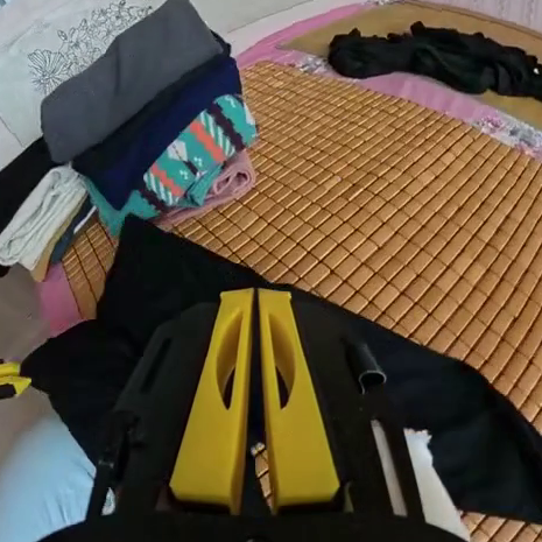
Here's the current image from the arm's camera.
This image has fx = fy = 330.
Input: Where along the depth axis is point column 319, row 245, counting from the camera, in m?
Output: about 0.509 m
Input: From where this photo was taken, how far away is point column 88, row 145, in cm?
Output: about 46.6 cm
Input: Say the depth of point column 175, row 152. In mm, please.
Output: about 490 mm
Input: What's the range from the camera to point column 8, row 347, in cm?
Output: about 134.4 cm
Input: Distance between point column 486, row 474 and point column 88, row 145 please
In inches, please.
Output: about 28.1 in
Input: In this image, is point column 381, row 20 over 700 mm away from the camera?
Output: yes
